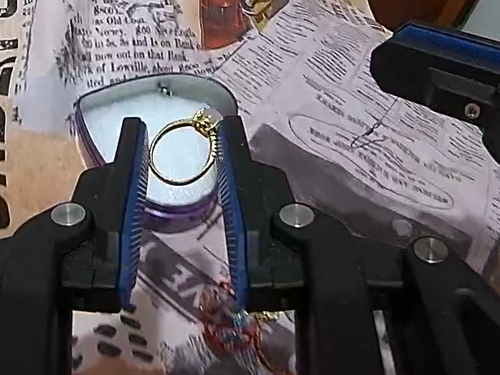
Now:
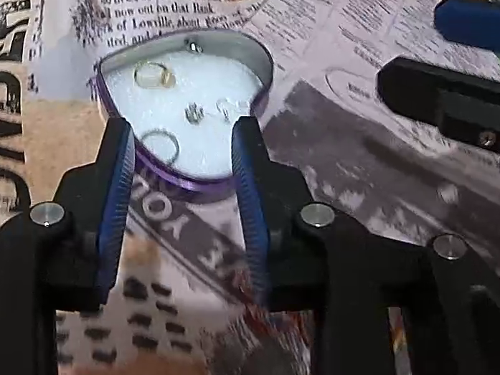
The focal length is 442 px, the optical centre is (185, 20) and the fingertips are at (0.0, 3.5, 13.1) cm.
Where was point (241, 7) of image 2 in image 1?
[212, 56]
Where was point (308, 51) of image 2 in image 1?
[272, 97]
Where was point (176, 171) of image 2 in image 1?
[147, 199]
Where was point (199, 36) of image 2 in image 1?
[171, 80]
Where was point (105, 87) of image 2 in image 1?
[83, 123]
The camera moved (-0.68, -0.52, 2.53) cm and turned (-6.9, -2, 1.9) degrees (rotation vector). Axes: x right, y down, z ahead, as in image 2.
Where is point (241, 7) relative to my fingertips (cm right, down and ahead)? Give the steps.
In image 1: (212, 56)
Lens distortion: small
Corrected for the turn = (212, 56) rotated by (6.9, 2, -1.9) degrees = (228, 2)
Parallax in x = 228 - 241 = -13 px
Pixels from centre = 228 - 185 = 43 px
Depth = (focal length × move right - pixels from centre × move ahead) / parallax = (442 × (-0.68) - 43 × 2.53) / (-13) = (-300.56 - 108.79) / (-13) = -409.35 / (-13) = 31.5 cm
Right of the camera = (x - centre x) × depth / focal length = (241 - 185) × 31.5 / 442 = 4.0 cm
Down from the camera = (y - centre y) × depth / focal length = (7 - 20) × 31.5 / 442 = -0.9 cm
From the fingertips = (right, down, depth) - fingertips = (4.0, -0.9, 31.5) - (0.0, 3.5, 13.1) = (4.0, -4.4, 18.4) cm
Between the fingers? no
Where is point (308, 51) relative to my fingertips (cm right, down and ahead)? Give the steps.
In image 1: (272, 97)
Lens distortion: small
Corrected for the turn = (272, 97) rotated by (6.9, 2, -1.9) degrees = (289, 40)
Parallax in x = 289 - 308 = -19 px
Pixels from centre = 289 - 185 = 104 px
Depth = (focal length × move right - pixels from centre × move ahead) / parallax = (442 × (-0.68) - 104 × 2.53) / (-19) = (-300.56 - 263.12) / (-19) = -563.68 / (-19) = 29.7 cm
Right of the camera ≈ 8.5 cm
Down from the camera ≈ 2.1 cm
From the fingertips = (right, down, depth) - fingertips = (8.5, 2.1, 29.7) - (0.0, 3.5, 13.1) = (8.5, -1.4, 16.6) cm
Between the fingers? no
